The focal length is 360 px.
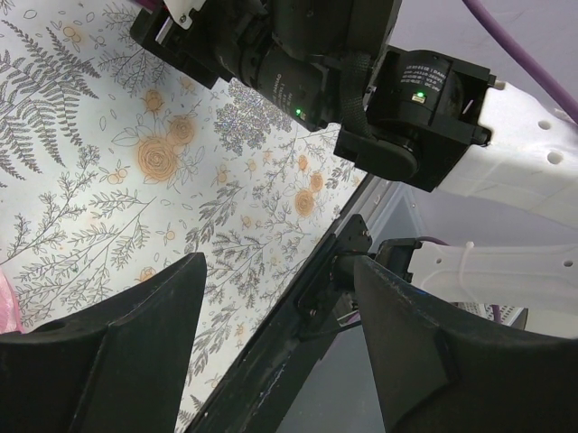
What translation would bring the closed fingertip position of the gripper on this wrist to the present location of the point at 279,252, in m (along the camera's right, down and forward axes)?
(-0.002, 0.025, 0.319)

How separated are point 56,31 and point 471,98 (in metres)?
0.321

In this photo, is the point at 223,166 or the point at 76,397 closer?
the point at 76,397

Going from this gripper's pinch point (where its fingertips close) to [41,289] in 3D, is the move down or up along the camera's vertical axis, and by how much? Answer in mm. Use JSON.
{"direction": "down", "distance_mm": 38}

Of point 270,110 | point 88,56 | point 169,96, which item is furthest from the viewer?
point 270,110

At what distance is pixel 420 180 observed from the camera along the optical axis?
0.796 feet

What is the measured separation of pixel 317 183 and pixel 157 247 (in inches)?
10.21

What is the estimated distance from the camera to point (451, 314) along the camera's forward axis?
84mm

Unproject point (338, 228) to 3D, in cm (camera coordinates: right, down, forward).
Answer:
(8.8, 1.4, 55.7)

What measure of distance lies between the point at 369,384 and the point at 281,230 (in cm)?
36.6

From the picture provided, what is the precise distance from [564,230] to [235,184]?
0.600 metres

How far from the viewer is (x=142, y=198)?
0.337m

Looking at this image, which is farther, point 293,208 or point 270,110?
point 293,208

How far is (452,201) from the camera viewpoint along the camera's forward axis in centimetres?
71.0

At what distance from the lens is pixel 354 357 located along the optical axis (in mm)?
601

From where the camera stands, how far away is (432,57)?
223 mm

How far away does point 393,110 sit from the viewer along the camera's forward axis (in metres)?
0.211

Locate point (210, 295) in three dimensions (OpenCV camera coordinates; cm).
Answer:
(-7.9, 8.4, 39.4)

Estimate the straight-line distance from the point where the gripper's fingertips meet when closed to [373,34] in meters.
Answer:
0.132

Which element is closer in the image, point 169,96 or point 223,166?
point 169,96

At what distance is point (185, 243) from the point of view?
0.371 metres

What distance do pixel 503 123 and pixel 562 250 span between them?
0.189m

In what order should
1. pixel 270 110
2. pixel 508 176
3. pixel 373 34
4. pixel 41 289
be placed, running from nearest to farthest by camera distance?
pixel 373 34, pixel 508 176, pixel 41 289, pixel 270 110

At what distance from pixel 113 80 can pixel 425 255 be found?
378 millimetres

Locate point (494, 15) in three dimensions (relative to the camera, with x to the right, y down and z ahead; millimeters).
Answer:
(282, -271, 464)

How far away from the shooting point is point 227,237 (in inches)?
16.07

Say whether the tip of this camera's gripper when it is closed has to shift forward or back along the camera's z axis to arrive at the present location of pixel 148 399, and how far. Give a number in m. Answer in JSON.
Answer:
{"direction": "back", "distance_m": 0.060}
